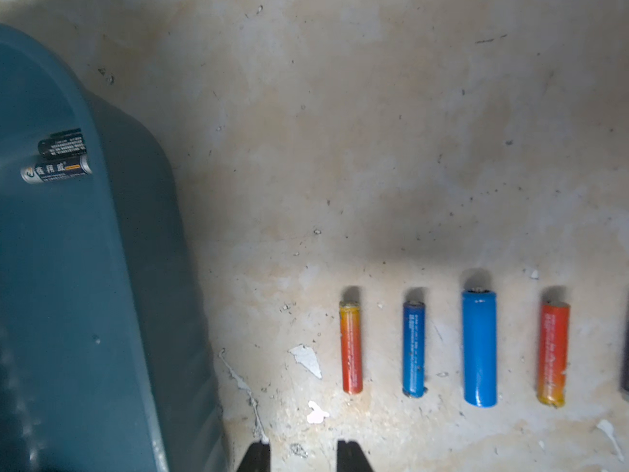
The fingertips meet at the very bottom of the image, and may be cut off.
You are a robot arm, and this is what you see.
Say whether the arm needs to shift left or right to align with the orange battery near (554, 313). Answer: Measured against the claw, the orange battery near (554, 313) lies right.
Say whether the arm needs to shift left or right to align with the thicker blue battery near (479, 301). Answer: Measured against the claw, the thicker blue battery near (479, 301) lies right.
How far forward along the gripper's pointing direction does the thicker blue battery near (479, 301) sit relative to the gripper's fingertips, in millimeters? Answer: Ignoring sideways offset, the thicker blue battery near (479, 301) is ahead of the fingertips along the gripper's axis by 60 millimeters.
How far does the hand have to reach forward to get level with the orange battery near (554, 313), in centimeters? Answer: Counting only the direction the gripper points, the orange battery near (554, 313) is ahead of the jaw tips by 5.7 centimeters.
